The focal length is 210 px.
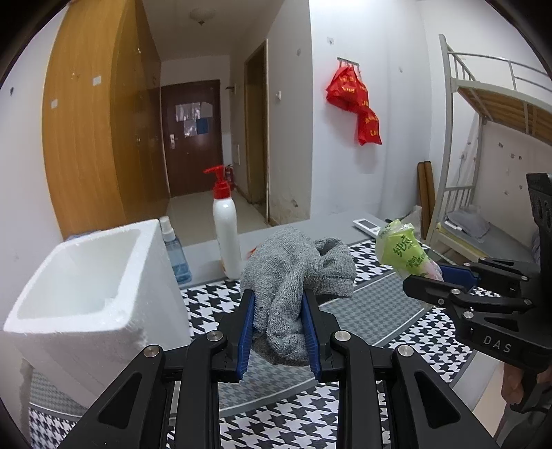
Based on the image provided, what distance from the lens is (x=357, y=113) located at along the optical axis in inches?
49.55

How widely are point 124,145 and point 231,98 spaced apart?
7.937 feet

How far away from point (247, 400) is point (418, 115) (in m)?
2.396

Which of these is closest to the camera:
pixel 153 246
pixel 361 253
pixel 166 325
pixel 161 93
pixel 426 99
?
pixel 166 325

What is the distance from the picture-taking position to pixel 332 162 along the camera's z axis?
1377 mm

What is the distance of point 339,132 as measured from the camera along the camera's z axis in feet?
4.223

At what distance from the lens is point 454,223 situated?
1.127m

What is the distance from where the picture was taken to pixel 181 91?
2616 millimetres

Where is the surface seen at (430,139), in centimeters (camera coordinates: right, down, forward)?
(166.1, -110.2, 168.0)

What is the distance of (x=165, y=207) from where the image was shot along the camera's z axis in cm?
271.2

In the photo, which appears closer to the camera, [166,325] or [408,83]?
[166,325]

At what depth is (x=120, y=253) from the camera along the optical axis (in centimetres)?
21.0

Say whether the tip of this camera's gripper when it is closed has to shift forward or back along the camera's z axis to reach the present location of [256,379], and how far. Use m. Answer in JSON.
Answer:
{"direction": "forward", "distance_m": 0.081}

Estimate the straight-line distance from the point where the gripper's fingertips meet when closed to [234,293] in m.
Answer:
0.234

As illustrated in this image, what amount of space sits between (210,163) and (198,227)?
1.645 metres

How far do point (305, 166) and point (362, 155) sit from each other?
473 millimetres

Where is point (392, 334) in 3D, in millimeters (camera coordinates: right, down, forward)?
(165, 136, 253)

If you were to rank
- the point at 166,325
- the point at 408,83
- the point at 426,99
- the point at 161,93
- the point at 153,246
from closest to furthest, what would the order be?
the point at 166,325 → the point at 153,246 → the point at 408,83 → the point at 426,99 → the point at 161,93

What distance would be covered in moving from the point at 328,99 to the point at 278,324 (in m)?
1.425

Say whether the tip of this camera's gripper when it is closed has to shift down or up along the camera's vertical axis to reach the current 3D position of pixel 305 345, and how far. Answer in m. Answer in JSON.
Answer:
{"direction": "down", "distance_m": 0.021}

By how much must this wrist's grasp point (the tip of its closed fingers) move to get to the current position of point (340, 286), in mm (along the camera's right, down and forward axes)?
(38, -6, -7)

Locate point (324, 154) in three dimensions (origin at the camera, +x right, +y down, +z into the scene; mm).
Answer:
(312, -578, 1325)

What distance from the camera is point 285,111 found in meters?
1.478

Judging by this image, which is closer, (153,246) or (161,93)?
(153,246)

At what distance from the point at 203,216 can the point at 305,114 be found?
5.985ft

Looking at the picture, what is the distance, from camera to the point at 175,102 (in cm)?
267.5

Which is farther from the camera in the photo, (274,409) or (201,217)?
(201,217)
